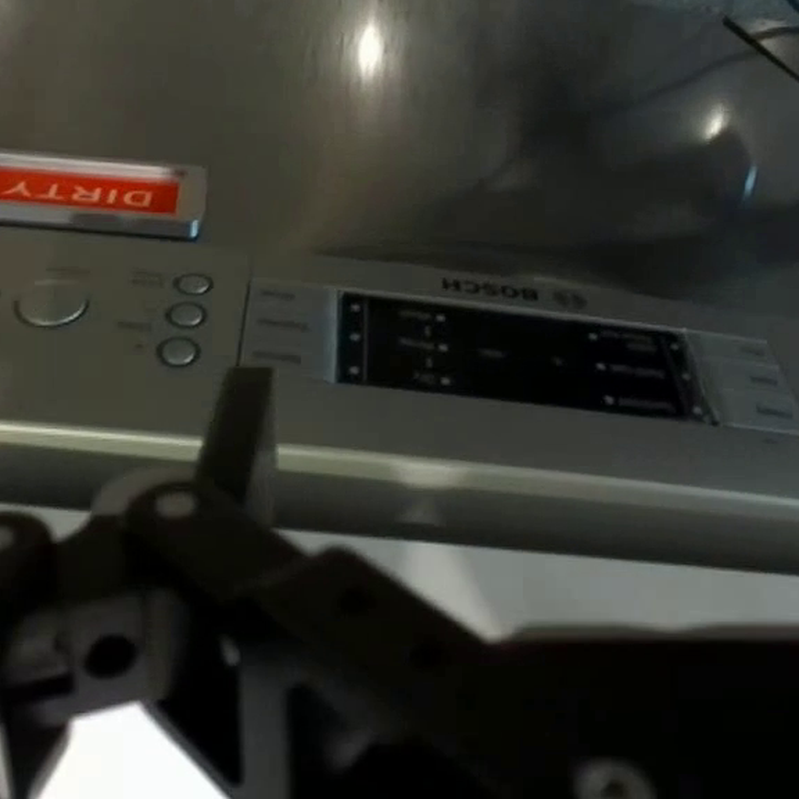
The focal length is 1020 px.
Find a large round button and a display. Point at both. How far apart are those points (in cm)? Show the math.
Large round button: pixel (50, 305), depth ≈ 31.3 cm
Display: pixel (519, 358), depth ≈ 32.4 cm
Offset in the image plane ≈ 14.7 cm
Depth offset = 32.4 - 31.3 = 1.1 cm
Straight-line distance = √(offset in the image plane² + depth offset²) = √(14.7² + 1.1²) = 14.7 cm
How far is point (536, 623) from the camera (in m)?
0.262
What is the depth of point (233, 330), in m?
0.315
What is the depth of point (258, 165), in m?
0.451
